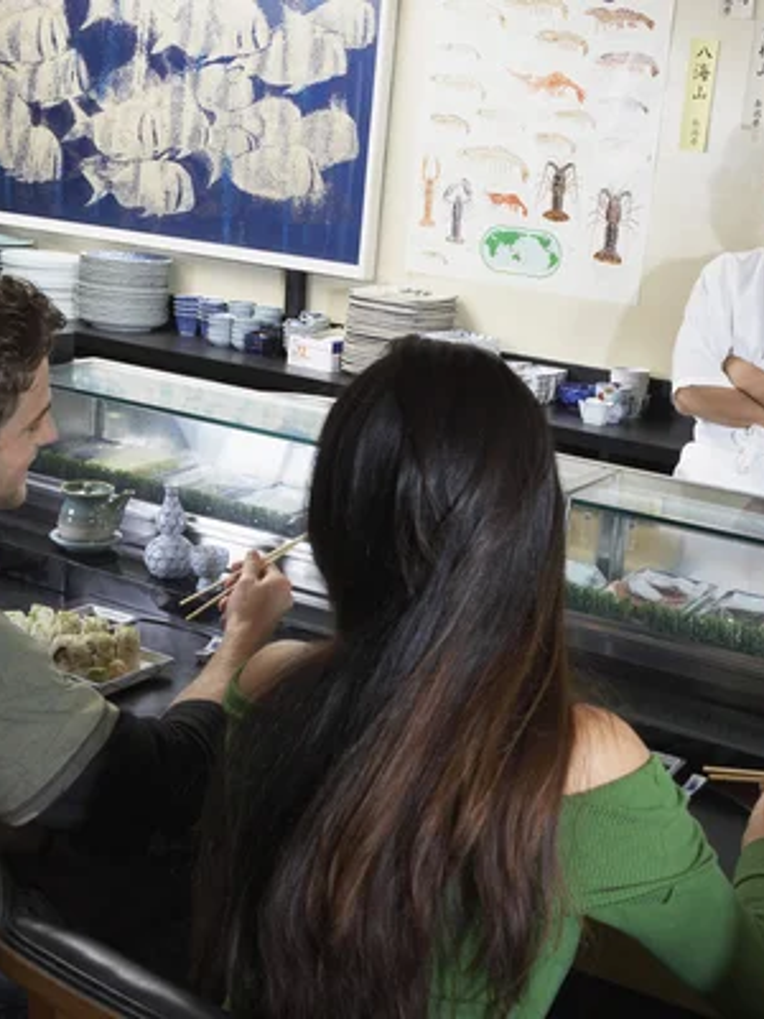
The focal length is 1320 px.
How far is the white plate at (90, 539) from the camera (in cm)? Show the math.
Endpoints: (49, 537), (121, 540)
True size ≈ 13.1 cm
Size in the image = sqrt((121 - 49)^2 + (540 - 537)^2) = 72 px
Distance = focal length * true size / size in the image = 1320 * 13.1 / 72 = 240.2 cm
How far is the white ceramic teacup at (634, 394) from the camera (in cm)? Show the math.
Endpoints: (630, 367), (630, 418)
True size ≈ 16.0 cm
Size in the image = 418 - 367 = 51 px
Distance = focal length * true size / size in the image = 1320 * 16.0 / 51 = 414.1 cm
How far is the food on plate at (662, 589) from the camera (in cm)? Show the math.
Endpoints: (620, 579), (707, 598)
True size ≈ 14.0 cm
Size in the image = sqrt((707 - 620)^2 + (598 - 579)^2) = 89 px
Distance = focal length * true size / size in the image = 1320 * 14.0 / 89 = 207.6 cm
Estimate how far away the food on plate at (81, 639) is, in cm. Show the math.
Endpoints: (5, 616), (140, 656)
True size ≈ 21.9 cm
Size in the image = sqrt((140 - 5)^2 + (656 - 616)^2) = 141 px
Distance = focal length * true size / size in the image = 1320 * 21.9 / 141 = 205.0 cm
